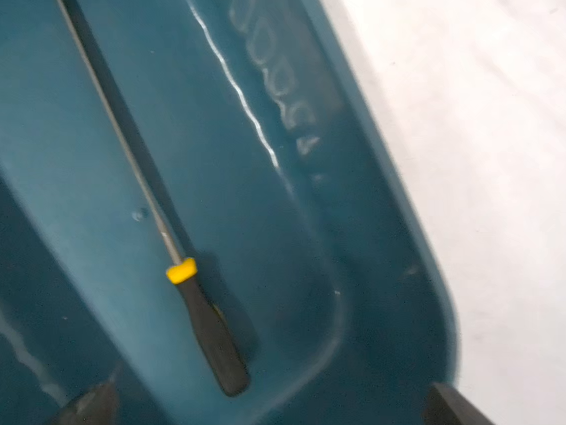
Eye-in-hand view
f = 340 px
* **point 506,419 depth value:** 222 mm.
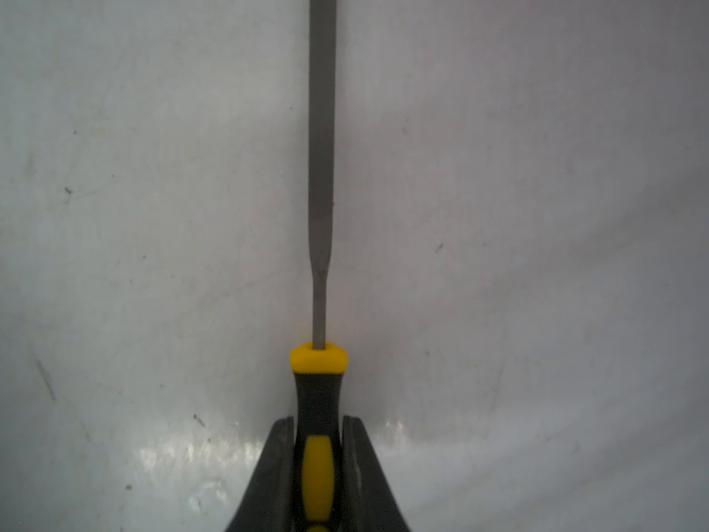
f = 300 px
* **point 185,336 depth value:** 88 mm.
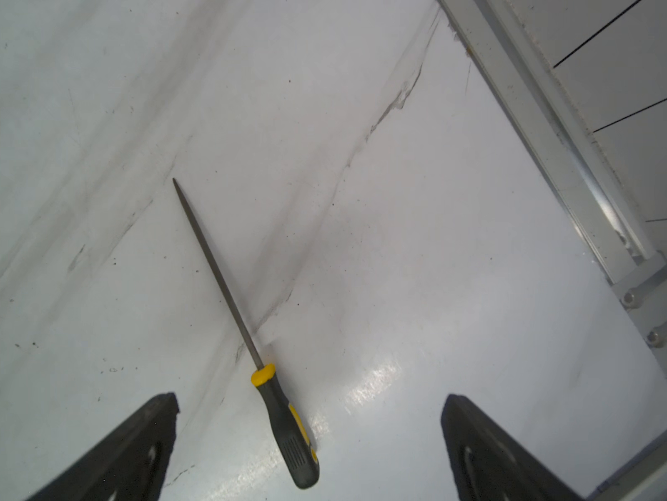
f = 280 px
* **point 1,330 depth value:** 144 mm.
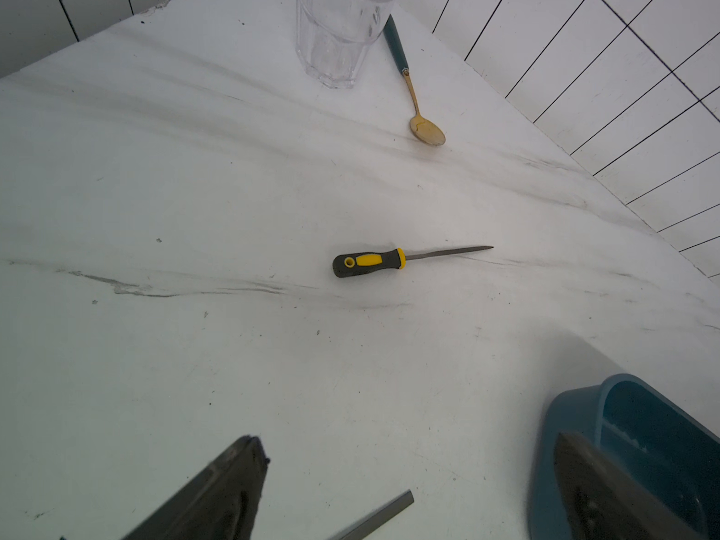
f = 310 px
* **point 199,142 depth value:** 250 mm.
